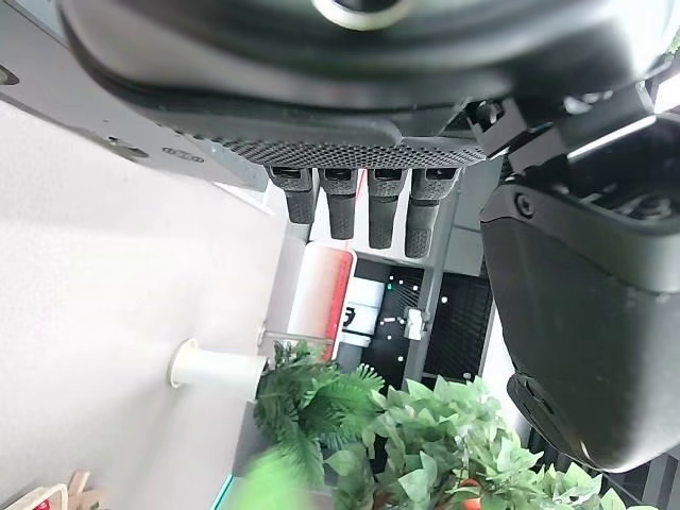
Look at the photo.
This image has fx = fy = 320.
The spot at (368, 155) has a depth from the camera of 8.7 cm.
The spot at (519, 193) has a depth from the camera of 7.8 cm.
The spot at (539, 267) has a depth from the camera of 8.1 cm.
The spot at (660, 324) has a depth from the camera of 6.5 cm.
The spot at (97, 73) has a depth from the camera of 5.5 cm.
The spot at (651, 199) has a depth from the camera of 6.1 cm.
